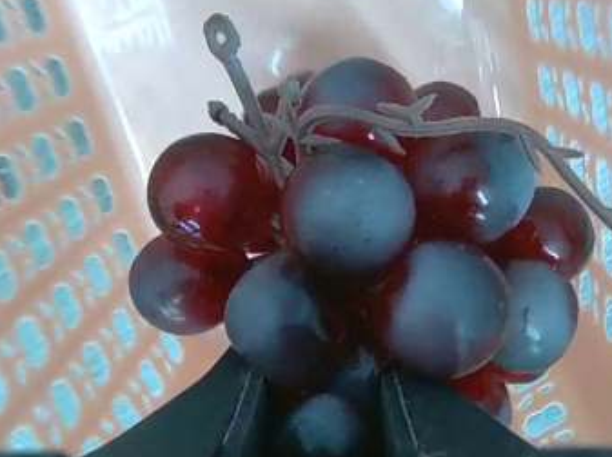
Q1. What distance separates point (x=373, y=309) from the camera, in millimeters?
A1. 112

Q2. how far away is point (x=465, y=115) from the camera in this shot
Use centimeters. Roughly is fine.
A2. 14

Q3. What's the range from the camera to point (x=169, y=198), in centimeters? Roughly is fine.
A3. 13

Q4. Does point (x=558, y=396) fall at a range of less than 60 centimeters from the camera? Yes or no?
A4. yes

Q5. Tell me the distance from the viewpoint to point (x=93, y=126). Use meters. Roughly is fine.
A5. 0.27

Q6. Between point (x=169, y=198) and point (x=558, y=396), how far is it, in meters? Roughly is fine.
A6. 0.17

